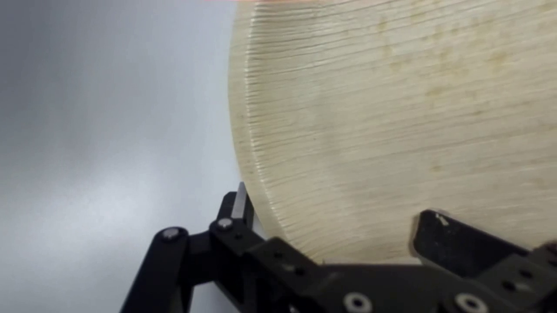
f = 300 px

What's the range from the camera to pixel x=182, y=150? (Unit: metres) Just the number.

0.177

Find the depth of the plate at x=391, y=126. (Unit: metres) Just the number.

0.149

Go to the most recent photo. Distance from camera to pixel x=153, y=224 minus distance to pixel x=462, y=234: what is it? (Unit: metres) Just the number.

0.068

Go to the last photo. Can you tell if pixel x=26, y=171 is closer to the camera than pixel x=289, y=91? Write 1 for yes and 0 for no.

0

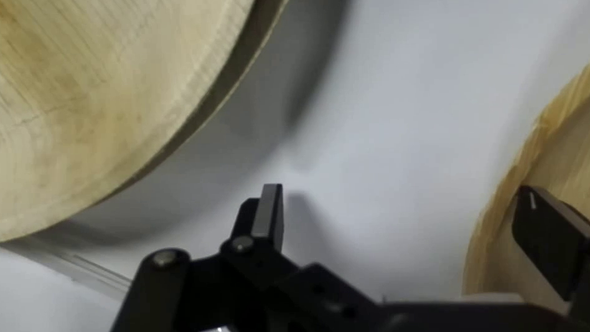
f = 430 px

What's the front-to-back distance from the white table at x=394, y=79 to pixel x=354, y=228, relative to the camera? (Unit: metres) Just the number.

0.026

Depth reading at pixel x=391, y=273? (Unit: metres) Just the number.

0.182

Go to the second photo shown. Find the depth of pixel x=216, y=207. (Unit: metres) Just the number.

0.178

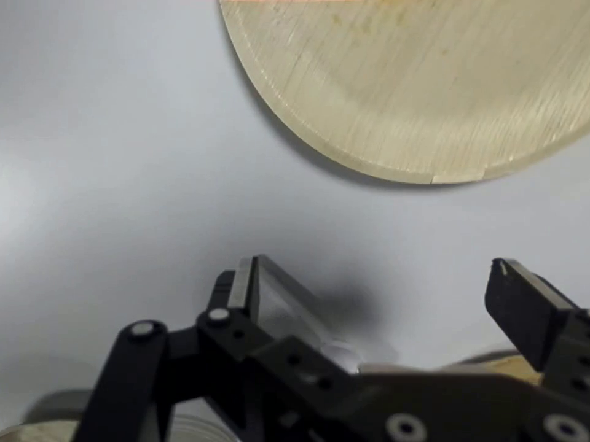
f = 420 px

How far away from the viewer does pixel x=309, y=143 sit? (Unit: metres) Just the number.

0.274

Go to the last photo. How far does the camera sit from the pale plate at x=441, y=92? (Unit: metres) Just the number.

0.262

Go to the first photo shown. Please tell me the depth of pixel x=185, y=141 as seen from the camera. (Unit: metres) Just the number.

0.176

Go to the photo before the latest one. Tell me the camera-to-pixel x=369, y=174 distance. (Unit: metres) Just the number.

0.165

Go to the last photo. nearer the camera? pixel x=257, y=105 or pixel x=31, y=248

pixel x=257, y=105

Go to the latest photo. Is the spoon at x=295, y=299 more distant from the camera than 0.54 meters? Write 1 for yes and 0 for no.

0

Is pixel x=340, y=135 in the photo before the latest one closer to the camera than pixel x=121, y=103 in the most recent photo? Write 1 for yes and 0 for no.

1

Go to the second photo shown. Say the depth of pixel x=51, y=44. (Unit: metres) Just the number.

0.136

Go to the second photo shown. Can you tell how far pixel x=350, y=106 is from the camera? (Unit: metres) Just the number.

0.155

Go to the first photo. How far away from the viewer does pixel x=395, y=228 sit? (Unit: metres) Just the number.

0.157

